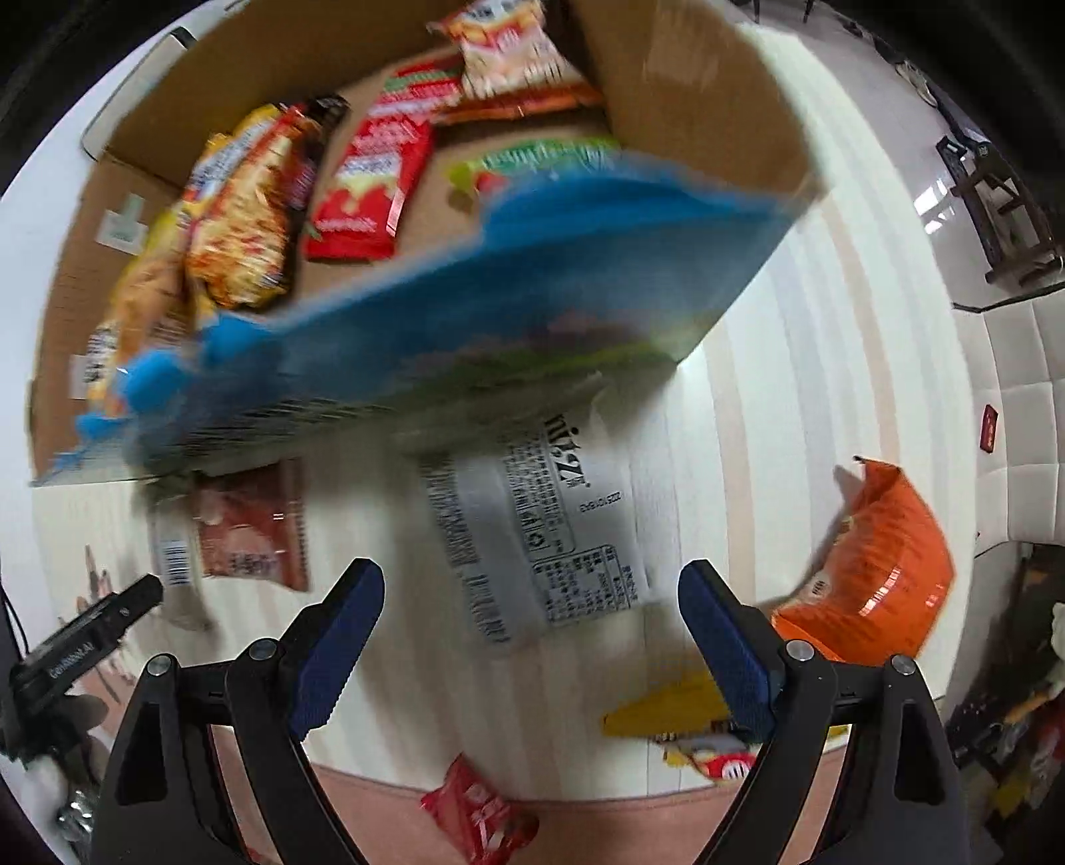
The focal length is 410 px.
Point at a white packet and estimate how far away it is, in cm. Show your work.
Location: (534, 515)
Endpoints: (509, 426), (572, 622)
Size in the image = sqrt((572 - 509)^2 + (622 - 426)^2) = 206 px
True size: about 8.8 cm
Depth = focal length * true size / size in the image = 410 * 8.8 / 206 = 17.5 cm
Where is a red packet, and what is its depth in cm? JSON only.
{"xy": [357, 220], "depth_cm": 16.2}
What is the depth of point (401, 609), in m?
0.179
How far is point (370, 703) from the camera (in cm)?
18.3
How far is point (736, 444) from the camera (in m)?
0.155
